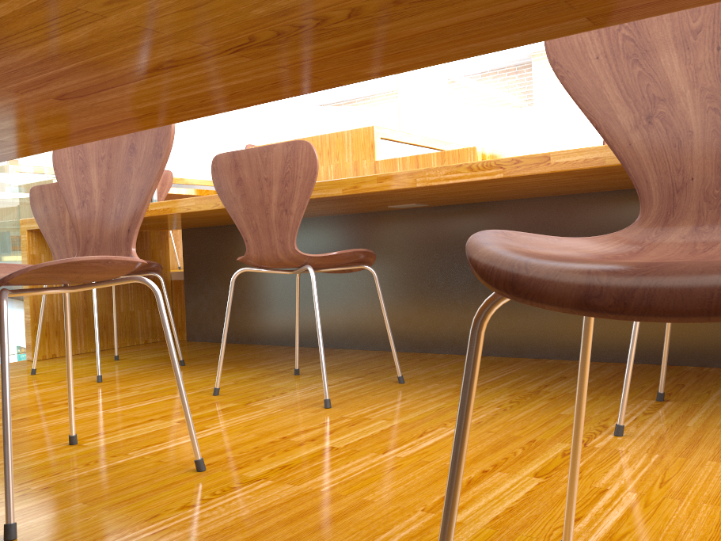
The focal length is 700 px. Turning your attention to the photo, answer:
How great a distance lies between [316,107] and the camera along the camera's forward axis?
864 cm

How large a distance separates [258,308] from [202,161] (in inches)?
273

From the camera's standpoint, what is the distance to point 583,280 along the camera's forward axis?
507 mm

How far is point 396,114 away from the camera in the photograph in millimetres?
7989

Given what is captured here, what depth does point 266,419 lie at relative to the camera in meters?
1.70

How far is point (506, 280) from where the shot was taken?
0.54 metres

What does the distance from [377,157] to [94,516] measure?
224 cm

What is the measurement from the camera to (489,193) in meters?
2.17

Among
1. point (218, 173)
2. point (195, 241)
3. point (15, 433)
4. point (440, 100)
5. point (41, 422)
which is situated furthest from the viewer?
point (440, 100)

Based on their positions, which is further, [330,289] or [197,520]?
[330,289]

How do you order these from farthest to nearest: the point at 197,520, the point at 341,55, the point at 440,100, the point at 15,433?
1. the point at 440,100
2. the point at 15,433
3. the point at 197,520
4. the point at 341,55

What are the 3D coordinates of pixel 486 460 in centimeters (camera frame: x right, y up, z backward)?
(23, -35, -129)

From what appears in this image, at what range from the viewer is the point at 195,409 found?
1.85 meters

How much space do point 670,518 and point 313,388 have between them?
1226 mm

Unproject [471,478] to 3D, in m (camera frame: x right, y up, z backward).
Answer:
(0.19, -0.35, -1.19)

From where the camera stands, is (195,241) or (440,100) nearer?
(195,241)

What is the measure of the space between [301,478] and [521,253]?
2.53 feet

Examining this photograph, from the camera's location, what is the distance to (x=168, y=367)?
261 cm

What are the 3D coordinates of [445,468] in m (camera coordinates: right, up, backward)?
(0.15, -0.35, -1.25)

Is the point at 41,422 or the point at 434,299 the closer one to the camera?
the point at 41,422

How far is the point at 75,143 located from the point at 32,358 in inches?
90.5

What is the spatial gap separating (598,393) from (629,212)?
2.27 feet

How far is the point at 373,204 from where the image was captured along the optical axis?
2.41m
